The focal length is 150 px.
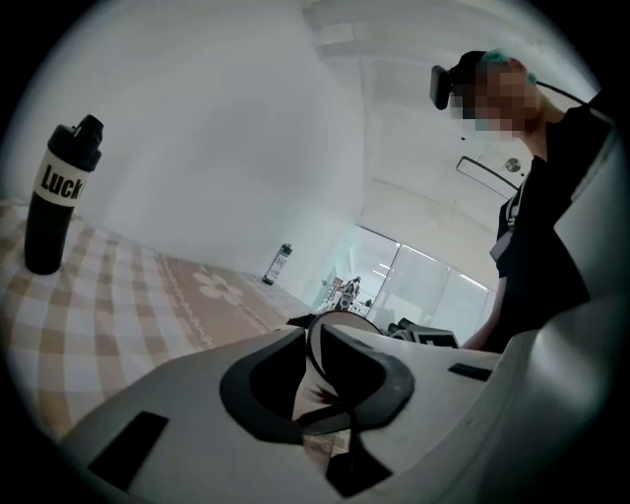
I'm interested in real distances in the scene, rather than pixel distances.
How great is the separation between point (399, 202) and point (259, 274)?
2823 mm

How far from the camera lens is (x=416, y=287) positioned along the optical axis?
2.633 m

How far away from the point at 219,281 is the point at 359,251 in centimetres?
283.6

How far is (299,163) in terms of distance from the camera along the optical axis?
75.0 cm

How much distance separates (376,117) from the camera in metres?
1.410

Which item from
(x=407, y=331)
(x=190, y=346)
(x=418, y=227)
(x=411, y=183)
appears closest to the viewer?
(x=407, y=331)

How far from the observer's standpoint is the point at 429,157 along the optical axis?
1.600m

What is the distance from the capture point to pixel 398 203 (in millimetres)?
2585

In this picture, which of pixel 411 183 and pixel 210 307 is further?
pixel 411 183

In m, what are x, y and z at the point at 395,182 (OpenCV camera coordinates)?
(1.507, -1.293, 2.461)

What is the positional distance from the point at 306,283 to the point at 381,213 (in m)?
2.039

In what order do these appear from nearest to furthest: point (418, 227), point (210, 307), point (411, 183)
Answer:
point (210, 307) → point (411, 183) → point (418, 227)

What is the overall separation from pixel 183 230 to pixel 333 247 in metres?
1.712

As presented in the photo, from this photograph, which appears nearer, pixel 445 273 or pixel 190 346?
pixel 190 346

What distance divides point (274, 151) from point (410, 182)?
103.97 inches

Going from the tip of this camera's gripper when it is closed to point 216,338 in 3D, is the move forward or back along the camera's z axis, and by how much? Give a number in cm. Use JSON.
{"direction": "forward", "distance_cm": 11.4}

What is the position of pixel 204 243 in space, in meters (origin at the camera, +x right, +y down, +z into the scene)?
(-0.416, -0.028, 0.480)

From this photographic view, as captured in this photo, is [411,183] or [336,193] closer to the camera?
[336,193]

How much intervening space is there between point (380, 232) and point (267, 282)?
2529mm

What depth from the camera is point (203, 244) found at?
479 millimetres

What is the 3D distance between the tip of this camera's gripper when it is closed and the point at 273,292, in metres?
0.667

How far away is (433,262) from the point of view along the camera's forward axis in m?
2.522

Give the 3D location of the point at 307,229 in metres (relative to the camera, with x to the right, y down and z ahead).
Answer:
(-0.060, -0.166, 1.153)

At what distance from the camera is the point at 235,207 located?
0.539m

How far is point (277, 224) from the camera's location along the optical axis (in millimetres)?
812

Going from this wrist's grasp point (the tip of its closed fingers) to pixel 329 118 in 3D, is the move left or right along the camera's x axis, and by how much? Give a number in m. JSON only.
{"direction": "right", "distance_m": 0.080}

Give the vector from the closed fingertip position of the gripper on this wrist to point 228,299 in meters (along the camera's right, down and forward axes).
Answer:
(-0.264, 0.092, 0.283)
